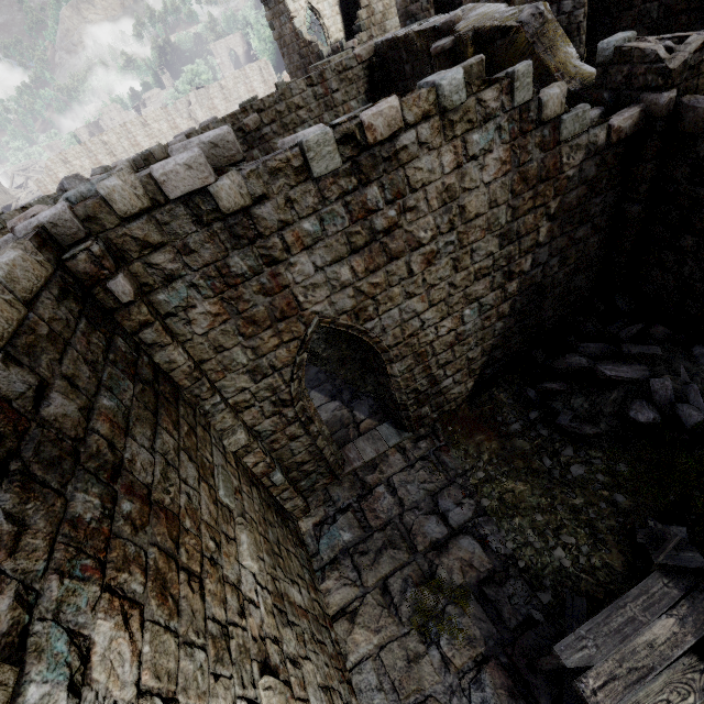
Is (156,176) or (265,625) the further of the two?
(265,625)

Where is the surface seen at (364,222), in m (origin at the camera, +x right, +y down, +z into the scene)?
(0.19, -1.91, 5.21)

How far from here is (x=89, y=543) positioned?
2420mm

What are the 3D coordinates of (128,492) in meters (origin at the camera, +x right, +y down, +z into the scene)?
(-1.93, 1.21, 3.03)

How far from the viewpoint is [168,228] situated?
4.32 m

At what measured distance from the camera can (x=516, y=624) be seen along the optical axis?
557 cm

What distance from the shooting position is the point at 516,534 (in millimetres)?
6414

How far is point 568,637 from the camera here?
14.8ft

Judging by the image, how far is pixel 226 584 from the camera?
379cm

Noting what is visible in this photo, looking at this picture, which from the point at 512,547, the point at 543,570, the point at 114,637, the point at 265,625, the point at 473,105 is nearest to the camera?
the point at 114,637

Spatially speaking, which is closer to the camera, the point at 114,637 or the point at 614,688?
the point at 114,637

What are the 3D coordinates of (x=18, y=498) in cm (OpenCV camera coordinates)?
(-203, 89, 214)

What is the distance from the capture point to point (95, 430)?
3.02 metres

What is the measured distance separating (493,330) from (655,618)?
5.10 m

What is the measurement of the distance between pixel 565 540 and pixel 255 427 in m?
5.76

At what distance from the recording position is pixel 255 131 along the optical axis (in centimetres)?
1210

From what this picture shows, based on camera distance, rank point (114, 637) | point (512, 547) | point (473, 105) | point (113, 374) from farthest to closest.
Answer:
point (512, 547), point (473, 105), point (113, 374), point (114, 637)

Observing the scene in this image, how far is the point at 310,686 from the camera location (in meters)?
4.38

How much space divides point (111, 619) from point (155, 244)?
150 inches

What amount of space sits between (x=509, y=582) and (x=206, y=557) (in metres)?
5.09

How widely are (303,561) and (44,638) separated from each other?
5424mm

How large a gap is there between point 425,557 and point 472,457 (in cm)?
226

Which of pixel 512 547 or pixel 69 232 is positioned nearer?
pixel 69 232
